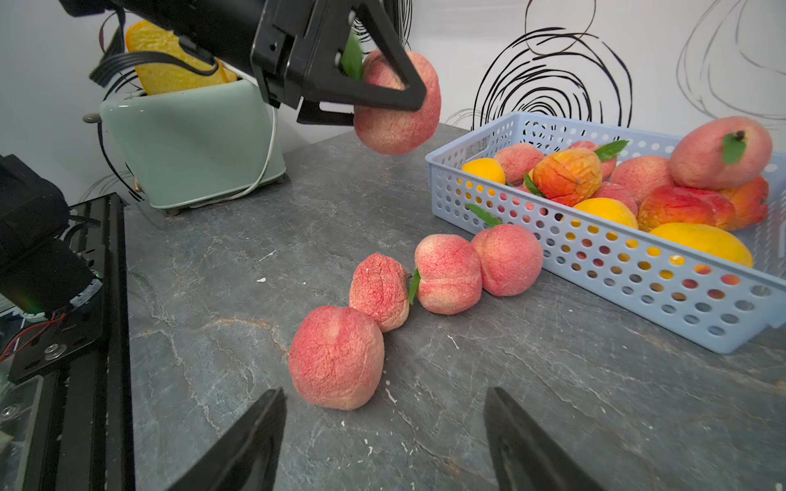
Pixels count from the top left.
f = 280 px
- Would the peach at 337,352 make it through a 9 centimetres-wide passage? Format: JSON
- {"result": true}
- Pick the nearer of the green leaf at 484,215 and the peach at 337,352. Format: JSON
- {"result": "peach"}
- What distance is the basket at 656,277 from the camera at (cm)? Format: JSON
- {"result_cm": 23.2}
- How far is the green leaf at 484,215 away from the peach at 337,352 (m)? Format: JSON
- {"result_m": 0.195}
